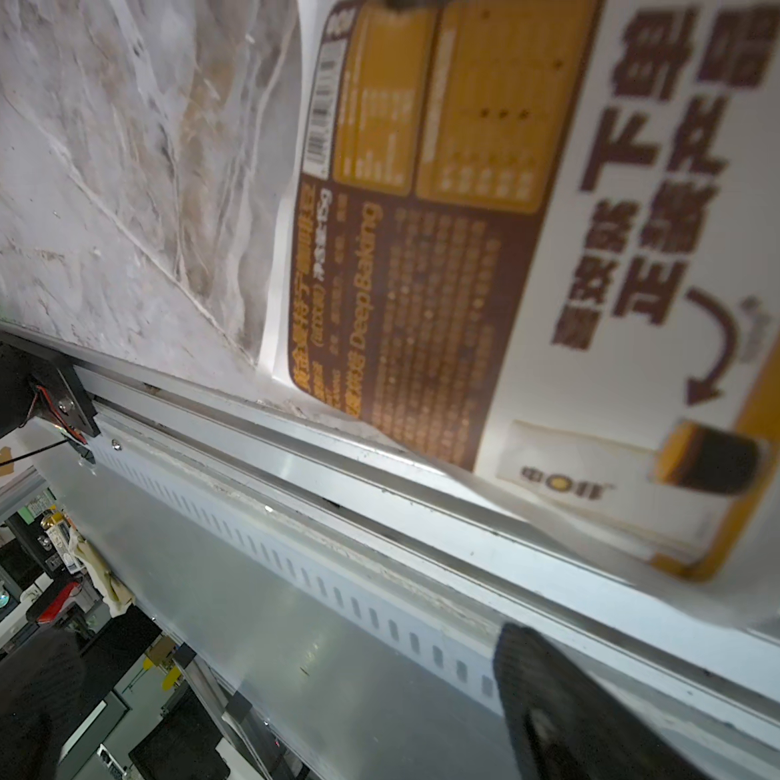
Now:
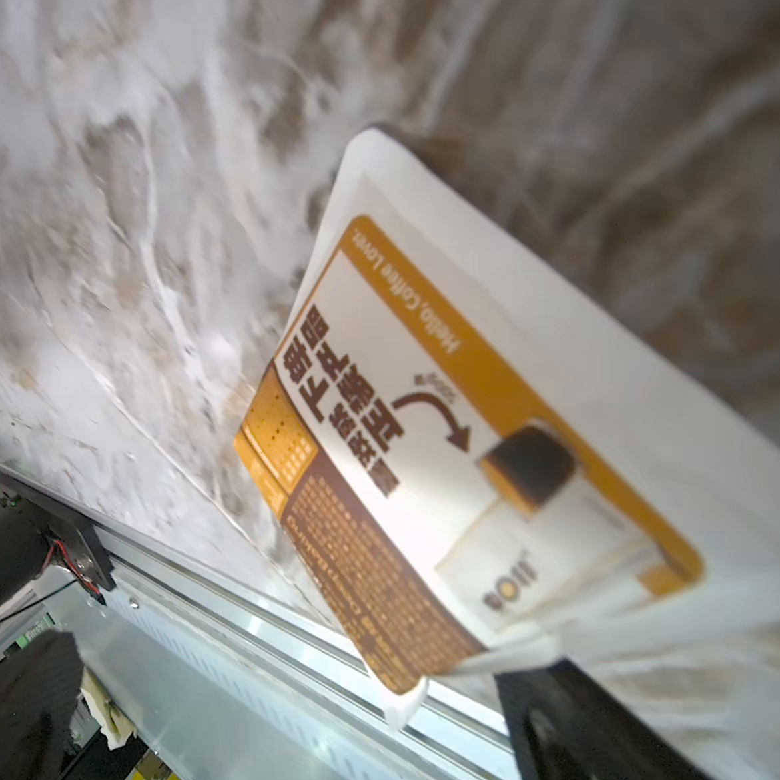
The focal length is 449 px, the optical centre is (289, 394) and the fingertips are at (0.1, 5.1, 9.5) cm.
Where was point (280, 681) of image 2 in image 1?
[263, 506]
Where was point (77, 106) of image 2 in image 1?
out of view
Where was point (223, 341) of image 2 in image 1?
[173, 15]
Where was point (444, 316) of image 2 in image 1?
out of view
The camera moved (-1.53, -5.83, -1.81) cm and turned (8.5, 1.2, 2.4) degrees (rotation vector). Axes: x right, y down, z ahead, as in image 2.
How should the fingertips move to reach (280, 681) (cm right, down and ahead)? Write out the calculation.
Match in image 1: (263, 506)
Lens distortion: small, but non-square pixels can throw off triangulation
Estimated depth: about 25.2 cm
Right of the camera: about -0.5 cm
Down from the camera: about 15.0 cm
From the fingertips = (right, down, depth) - fingertips = (-0.5, 15.0, 25.2) - (0.1, 5.1, 9.5) = (-0.6, 9.9, 15.7) cm
Between the fingers? no
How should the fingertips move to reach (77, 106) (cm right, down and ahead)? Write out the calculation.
Match in image 1: out of view, so can't triangulate
Estimated depth: about 14.0 cm
Right of the camera: about -6.6 cm
Down from the camera: about -8.4 cm
From the fingertips = (right, down, depth) - fingertips = (-6.6, -8.4, 14.0) - (0.1, 5.1, 9.5) = (-6.7, -13.5, 4.5) cm
Between the fingers? no
